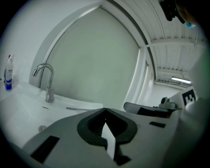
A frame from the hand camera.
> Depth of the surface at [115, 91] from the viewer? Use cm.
94.3
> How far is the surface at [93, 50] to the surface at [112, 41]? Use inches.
16.5
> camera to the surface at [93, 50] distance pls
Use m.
0.595
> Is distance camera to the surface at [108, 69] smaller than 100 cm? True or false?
true
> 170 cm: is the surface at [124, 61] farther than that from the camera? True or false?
false
